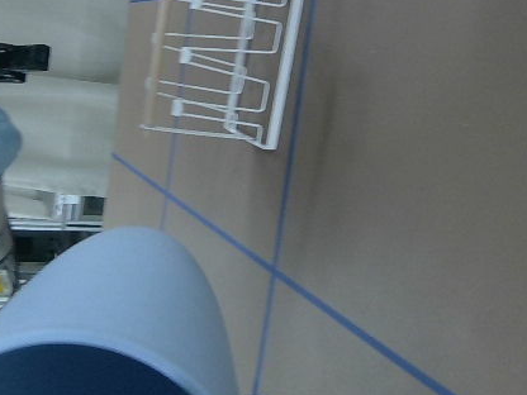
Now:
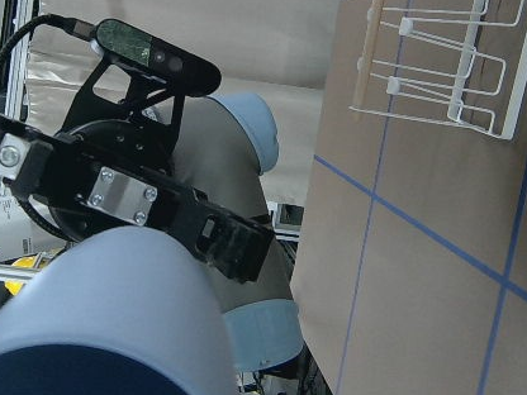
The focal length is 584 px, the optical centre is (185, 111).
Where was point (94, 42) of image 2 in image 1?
moved
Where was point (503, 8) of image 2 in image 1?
[264, 36]
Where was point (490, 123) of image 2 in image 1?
[258, 135]
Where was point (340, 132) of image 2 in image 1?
[134, 132]
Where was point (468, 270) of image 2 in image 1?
[245, 261]
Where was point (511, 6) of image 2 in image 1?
[270, 36]
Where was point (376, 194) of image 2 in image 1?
[169, 192]
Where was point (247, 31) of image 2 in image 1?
[39, 27]
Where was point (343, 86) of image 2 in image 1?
[135, 89]
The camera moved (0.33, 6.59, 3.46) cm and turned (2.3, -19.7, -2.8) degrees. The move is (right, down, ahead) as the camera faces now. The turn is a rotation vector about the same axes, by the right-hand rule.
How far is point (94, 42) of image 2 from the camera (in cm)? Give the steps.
Same point in image 1: it moved, so can't triangulate
Depth by eye: about 37.2 cm
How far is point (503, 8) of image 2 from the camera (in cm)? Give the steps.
Same point in image 1: (264, 36)
Lens distortion: small
Without the rotation = (264, 36) rotated by (-2.3, 19.7, 2.8) degrees = (490, 62)
Disparity in y = 62 - 8 = 54 px
Pixels from centre = 62 - 111 = -49 px
Depth = (focal length * move down - pixels from centre * move ahead) / disparity = (584 * 6.59 - (-49) * 3.46) / 54 = (3848.56 - (-169.54)) / 54 = 4018.1 / 54 = 74.4 cm
